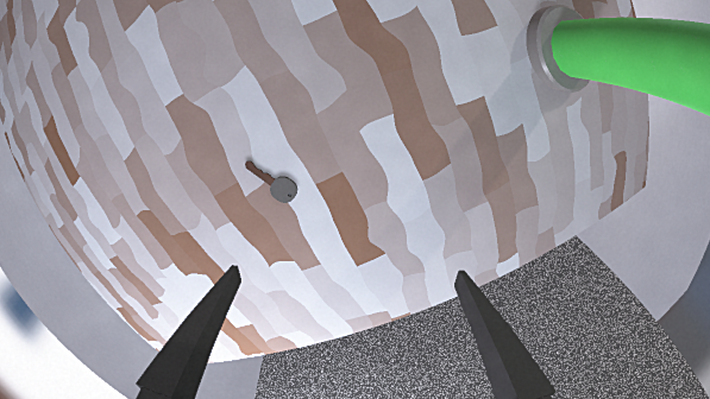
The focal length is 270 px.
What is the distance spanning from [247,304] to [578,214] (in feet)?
1.506

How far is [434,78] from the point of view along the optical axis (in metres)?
0.213

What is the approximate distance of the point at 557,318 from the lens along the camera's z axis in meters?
0.432

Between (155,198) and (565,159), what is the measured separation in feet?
1.538

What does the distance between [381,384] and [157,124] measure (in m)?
0.620

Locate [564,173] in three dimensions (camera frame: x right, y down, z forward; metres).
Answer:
(0.246, -0.031, 0.256)

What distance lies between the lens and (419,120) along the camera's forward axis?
22.9 cm

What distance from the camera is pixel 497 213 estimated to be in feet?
0.901

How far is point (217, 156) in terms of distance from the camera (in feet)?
0.772

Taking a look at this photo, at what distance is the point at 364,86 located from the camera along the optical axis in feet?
0.706

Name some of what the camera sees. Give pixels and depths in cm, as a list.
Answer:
- key (276, 184): 24.8 cm

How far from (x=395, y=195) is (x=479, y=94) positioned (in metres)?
0.126

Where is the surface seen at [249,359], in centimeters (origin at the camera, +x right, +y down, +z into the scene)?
(-66.7, 100.5, 143.2)

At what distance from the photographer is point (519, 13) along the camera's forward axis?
182 millimetres

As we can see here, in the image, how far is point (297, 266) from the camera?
0.295 metres

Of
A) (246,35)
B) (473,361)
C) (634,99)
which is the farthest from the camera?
(473,361)

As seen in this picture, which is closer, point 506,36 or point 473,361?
point 506,36

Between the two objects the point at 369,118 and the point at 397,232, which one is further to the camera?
the point at 397,232
